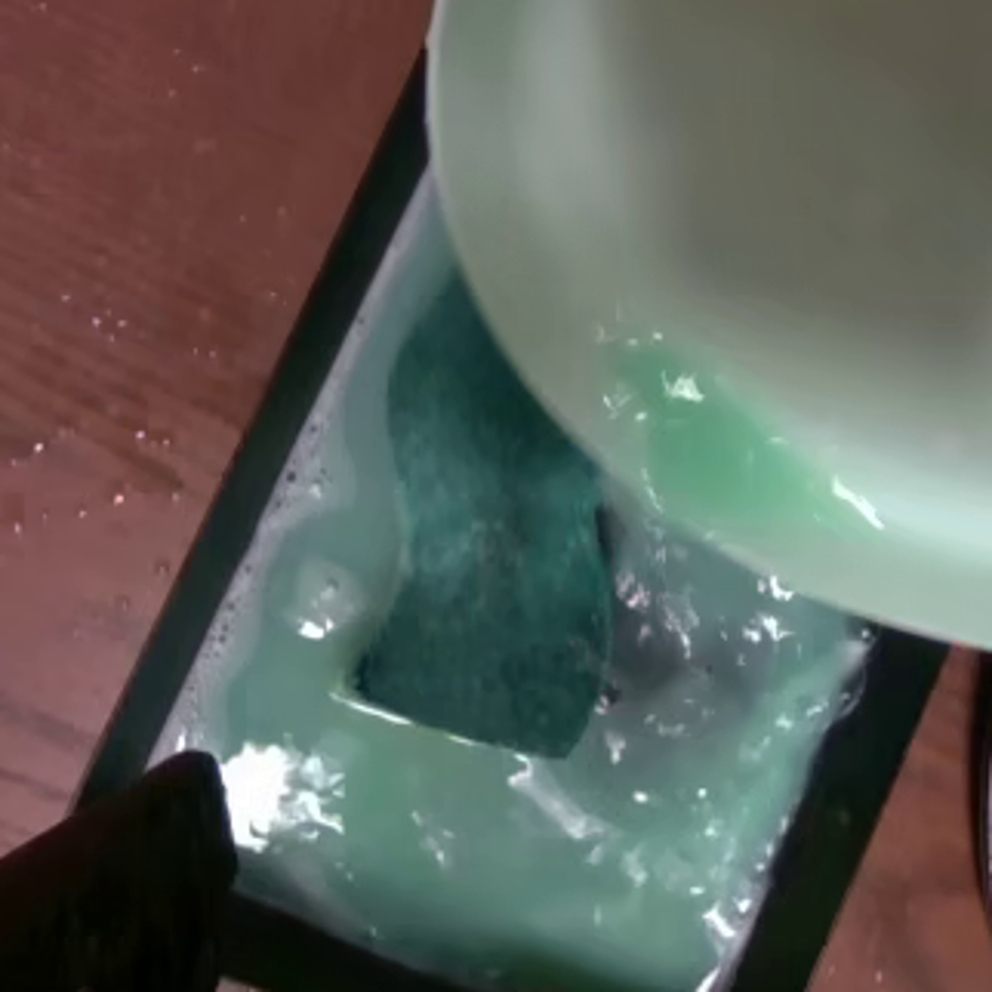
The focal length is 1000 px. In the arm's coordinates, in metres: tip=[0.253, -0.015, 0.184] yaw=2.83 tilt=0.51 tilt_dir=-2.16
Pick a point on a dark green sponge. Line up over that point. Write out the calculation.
Dark green sponge: at (500, 568)
Where the gripper would land: (512, 598)
Gap right in the picture ≈ -0.004 m
Gap up in the picture ≈ 0.008 m
Picture right, in the arm's axes = (cos(yaw), sin(yaw)) = (cos(2.83), sin(2.83)) = (-0.952, 0.307)
Picture up, in the arm's axes = (-sin(yaw), cos(yaw)) = (-0.307, -0.952)
Move = gap right × picture right + gap up × picture up = -0.004 × (-0.952, 0.307) + 0.008 × (-0.307, -0.952) = (0.001, -0.009) m
Goal = tip + move = (0.253, -0.015) + (0.001, -0.009) = (0.254, -0.024) m
Distance to move = √(0.001² + (-0.009)²) = 0.009 m
Lined up before moving (within 0.02 m)? 0.009 < 0.02, so yes
